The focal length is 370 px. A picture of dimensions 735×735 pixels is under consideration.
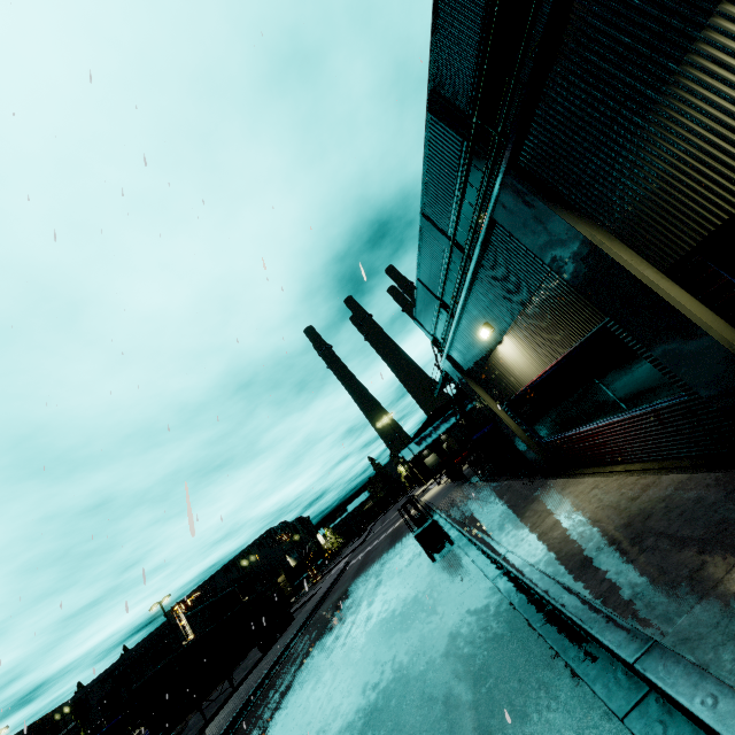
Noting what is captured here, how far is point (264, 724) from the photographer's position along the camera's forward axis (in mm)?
11570

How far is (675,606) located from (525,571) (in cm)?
334

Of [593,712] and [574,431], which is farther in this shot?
[574,431]

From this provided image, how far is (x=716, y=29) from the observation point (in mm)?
2846

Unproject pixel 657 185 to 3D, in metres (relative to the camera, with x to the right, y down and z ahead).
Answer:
(3.08, -1.93, 3.90)

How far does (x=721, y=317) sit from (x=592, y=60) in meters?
3.15

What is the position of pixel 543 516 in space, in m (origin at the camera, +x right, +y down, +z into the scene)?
(4.09, 3.45, 8.53)

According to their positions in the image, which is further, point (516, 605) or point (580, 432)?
point (580, 432)

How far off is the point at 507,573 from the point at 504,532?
1919 mm

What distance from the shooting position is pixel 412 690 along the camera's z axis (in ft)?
21.6

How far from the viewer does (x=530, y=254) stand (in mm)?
6219

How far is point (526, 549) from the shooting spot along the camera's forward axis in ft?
24.9

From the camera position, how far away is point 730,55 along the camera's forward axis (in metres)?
2.87

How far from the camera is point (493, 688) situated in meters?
5.04

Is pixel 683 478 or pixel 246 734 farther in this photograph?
pixel 246 734

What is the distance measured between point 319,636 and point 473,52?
25682mm

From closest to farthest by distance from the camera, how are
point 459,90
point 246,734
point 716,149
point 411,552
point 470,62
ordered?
point 716,149 < point 246,734 < point 470,62 < point 459,90 < point 411,552

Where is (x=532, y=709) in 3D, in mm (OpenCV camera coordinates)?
(1895, 3929, 4227)

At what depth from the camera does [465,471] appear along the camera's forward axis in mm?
35094

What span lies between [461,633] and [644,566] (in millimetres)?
4154

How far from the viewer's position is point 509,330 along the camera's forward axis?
27.6 feet

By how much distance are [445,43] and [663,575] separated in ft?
60.8

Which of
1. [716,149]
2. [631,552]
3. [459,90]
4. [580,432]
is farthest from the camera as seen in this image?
[459,90]
